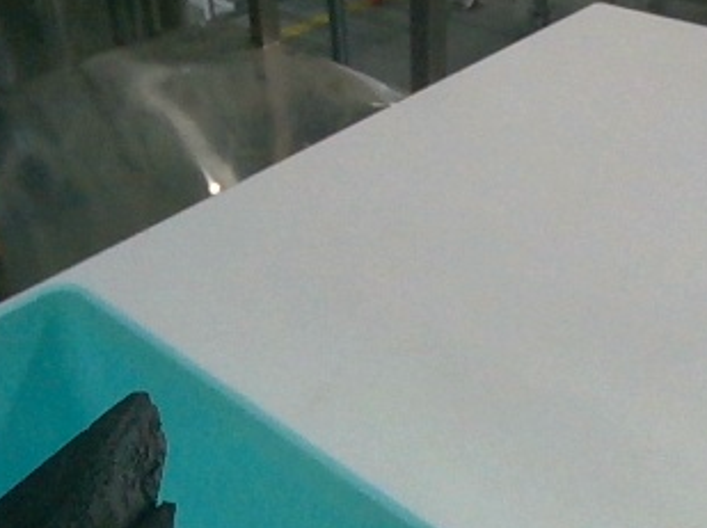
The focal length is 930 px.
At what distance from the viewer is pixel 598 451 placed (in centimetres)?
43.5

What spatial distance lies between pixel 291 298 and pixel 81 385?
16.8cm

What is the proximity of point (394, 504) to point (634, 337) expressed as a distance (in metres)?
0.272

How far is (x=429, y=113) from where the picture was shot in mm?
762

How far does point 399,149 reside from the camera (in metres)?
0.709

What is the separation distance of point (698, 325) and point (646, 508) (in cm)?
14.4

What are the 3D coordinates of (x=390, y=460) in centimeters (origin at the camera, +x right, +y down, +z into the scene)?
(1.8, 9.2, 44.2)

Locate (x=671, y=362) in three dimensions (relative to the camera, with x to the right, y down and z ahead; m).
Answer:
(0.170, 0.053, 0.485)

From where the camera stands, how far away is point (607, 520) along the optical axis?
1.315 ft

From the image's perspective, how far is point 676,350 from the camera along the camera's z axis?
492mm

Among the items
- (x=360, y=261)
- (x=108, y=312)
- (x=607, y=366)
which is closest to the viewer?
(x=108, y=312)

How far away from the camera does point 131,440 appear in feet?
0.317

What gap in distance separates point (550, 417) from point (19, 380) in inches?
9.48

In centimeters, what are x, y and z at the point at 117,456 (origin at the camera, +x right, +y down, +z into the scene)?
(-2.2, 1.8, 9.3)

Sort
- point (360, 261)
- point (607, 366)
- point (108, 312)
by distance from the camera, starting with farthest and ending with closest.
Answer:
point (360, 261) → point (607, 366) → point (108, 312)

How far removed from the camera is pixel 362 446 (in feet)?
1.477

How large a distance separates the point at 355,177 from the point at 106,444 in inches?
23.26

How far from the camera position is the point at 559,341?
0.506m

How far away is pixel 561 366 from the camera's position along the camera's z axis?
0.489 meters

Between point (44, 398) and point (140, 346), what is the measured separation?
71mm

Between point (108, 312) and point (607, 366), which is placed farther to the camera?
point (607, 366)
